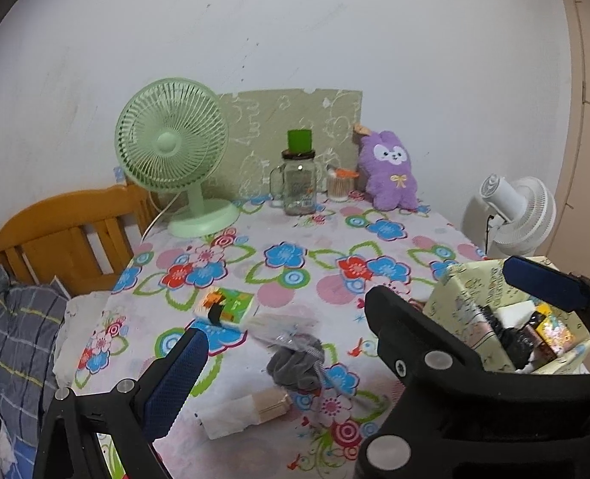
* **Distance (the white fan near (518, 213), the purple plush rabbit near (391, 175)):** 18.8 inches
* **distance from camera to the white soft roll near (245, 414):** 8.0 inches
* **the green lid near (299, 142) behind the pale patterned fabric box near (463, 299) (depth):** 12.5 inches
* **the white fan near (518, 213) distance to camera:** 23.8 inches
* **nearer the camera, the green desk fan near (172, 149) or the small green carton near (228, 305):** the small green carton
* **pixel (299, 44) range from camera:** 20.4 inches
